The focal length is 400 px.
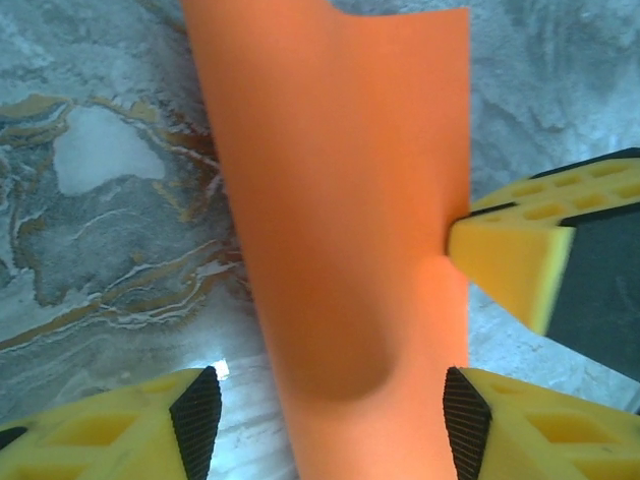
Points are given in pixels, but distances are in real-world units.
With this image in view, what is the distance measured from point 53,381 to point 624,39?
1.128ft

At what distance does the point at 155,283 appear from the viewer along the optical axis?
97 millimetres

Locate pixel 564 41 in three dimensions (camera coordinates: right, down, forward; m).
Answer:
(0.128, -0.104, 0.205)

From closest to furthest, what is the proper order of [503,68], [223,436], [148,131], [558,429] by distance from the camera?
[558,429] → [148,131] → [223,436] → [503,68]

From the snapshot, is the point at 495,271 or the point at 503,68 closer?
the point at 495,271

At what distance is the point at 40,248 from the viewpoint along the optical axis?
0.08 m

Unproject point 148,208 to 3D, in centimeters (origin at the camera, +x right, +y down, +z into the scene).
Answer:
(-4.0, -0.7, 9.3)

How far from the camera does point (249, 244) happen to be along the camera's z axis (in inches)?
4.17

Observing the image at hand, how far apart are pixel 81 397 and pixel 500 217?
12.3 centimetres

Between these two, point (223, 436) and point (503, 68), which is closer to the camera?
point (223, 436)

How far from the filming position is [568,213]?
11.0cm

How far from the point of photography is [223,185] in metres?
0.10

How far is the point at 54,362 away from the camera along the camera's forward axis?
0.09 metres

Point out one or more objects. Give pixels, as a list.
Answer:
- paper (342,198)

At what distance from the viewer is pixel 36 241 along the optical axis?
81 millimetres

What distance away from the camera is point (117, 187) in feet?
0.29

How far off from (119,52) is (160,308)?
2.31 inches
